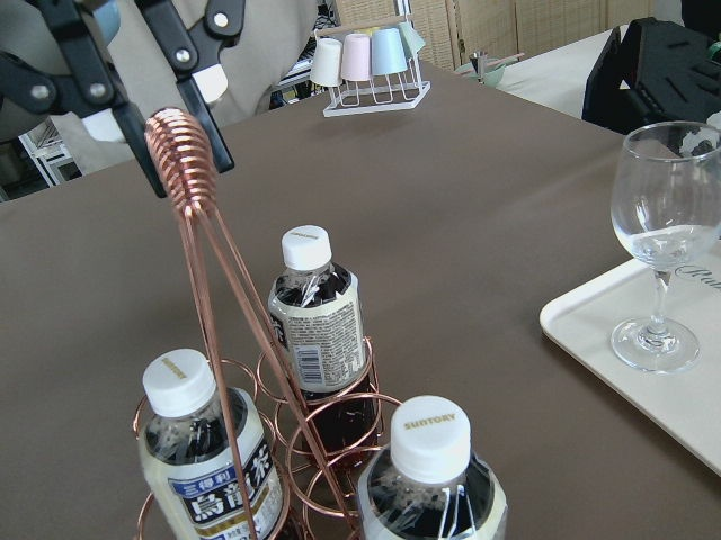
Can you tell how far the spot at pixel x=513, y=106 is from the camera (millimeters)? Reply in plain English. Seen from the camera, the spot at pixel x=513, y=106 lies at a depth of 999 millimeters.
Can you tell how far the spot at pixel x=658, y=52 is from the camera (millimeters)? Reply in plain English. Seen from the camera, the spot at pixel x=658, y=52 lies at a depth of 874 millimeters.
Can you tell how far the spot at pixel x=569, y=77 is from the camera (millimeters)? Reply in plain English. Seen from the camera, the spot at pixel x=569, y=77 lies at a depth of 1337 millimeters.
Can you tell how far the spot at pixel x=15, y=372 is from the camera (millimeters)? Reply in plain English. Seen from the camera, the spot at pixel x=15, y=372 lies at a depth of 677 millimeters.
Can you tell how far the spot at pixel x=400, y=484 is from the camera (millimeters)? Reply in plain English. Seen from the camera, the spot at pixel x=400, y=484 lies at a depth of 204 millimeters.
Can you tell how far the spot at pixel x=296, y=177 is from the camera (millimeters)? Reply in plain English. Seen from the camera, the spot at pixel x=296, y=177 lies at a depth of 973 millimeters.
